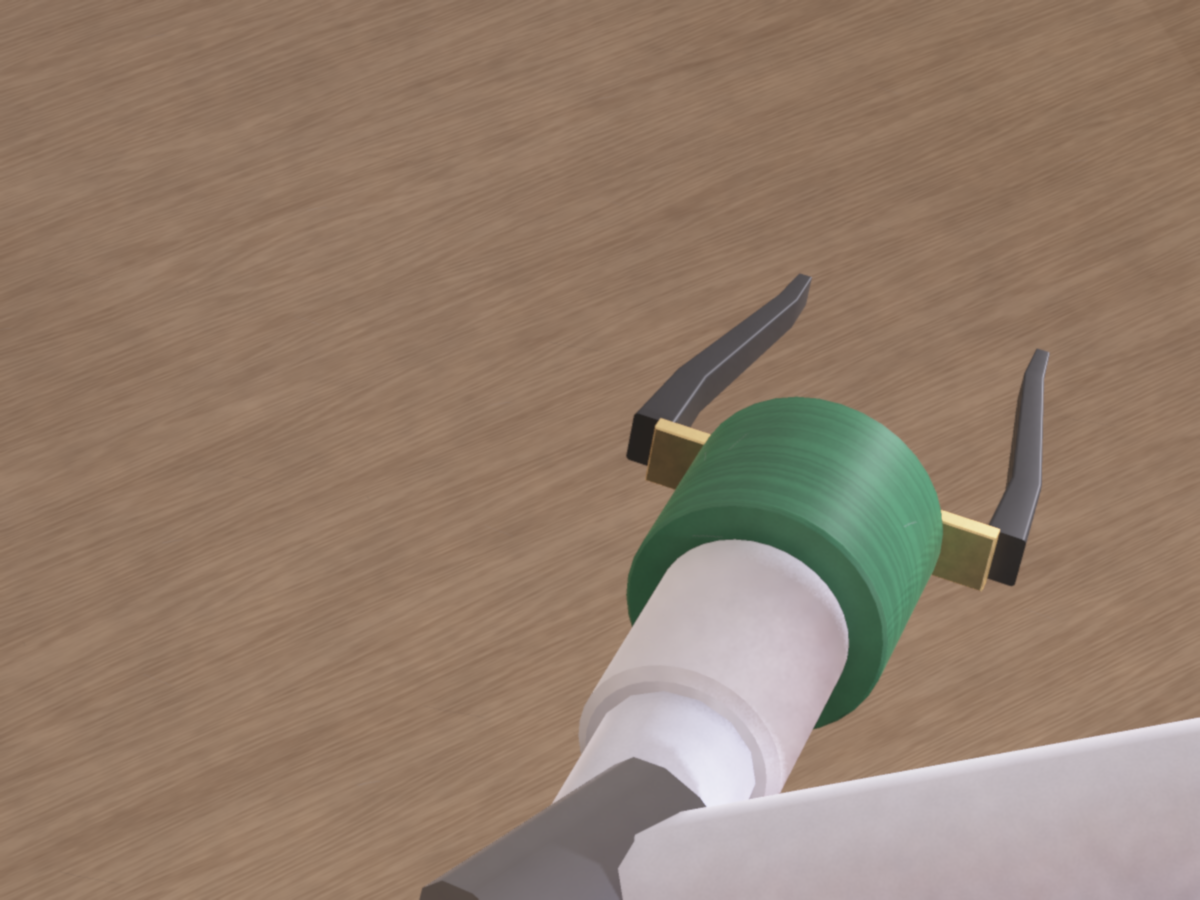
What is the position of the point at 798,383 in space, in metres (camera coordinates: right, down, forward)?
(0.163, -0.055, 2.920)

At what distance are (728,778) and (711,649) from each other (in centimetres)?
3.7

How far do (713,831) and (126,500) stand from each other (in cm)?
199.4

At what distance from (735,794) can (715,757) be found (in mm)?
12

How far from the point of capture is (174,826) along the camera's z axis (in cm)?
255.6

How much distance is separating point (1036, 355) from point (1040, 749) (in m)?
0.304

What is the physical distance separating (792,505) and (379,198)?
2.145m

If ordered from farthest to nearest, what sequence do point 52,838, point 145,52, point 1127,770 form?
point 145,52 → point 52,838 → point 1127,770

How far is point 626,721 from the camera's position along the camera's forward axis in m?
0.920

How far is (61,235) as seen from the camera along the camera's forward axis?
3.052m

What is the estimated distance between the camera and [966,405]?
2.902m

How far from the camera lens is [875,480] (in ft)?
3.285

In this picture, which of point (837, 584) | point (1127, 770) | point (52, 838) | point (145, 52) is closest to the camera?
point (1127, 770)

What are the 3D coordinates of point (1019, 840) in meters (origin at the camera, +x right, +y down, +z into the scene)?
(0.097, 0.091, 0.823)

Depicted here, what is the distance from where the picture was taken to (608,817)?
2.851ft

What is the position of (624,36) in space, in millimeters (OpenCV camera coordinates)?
(23, -382, 3276)

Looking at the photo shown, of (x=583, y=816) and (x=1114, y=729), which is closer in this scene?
(x=583, y=816)

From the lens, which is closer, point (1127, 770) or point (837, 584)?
point (1127, 770)

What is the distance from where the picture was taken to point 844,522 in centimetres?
98.0

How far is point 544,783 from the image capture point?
2.590m

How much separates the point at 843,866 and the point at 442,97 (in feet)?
7.911

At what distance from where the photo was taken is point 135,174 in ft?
10.222

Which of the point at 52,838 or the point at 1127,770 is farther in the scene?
the point at 52,838
